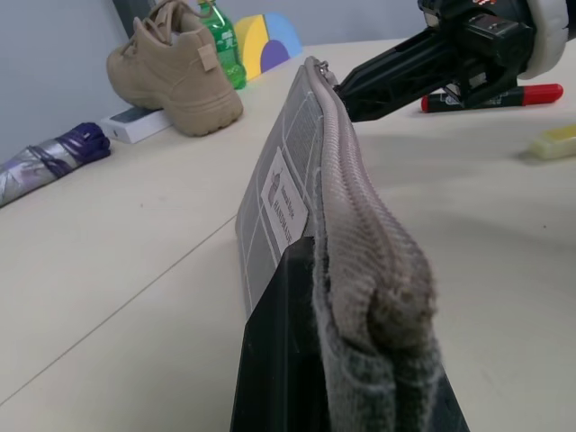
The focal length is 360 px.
d(pixel (138, 48), the yellow highlighter at pixel (550, 142)): 0.464 meters
distant one of pixel (99, 301), pixel (293, 56): pixel (293, 56)
the yellow highlighter at pixel (550, 142) observed depth: 0.262 meters
farther item, pixel (138, 48) vs pixel (36, 366): pixel (138, 48)
pixel (495, 266) observed depth: 0.191 meters
